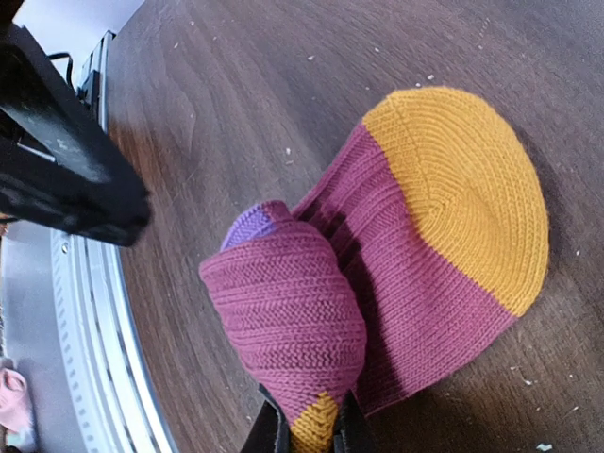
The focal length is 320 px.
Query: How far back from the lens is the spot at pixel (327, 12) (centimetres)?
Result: It's roughly 13.9 centimetres from the lens.
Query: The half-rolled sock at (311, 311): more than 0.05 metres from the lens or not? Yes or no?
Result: yes
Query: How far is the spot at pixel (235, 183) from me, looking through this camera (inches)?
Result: Roughly 5.6 inches.
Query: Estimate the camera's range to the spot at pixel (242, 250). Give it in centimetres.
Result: That's 8.3 centimetres.
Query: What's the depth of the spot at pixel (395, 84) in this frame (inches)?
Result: I'd estimate 4.4 inches.
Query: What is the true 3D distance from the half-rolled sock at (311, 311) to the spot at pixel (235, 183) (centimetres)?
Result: Roughly 8.5 centimetres.
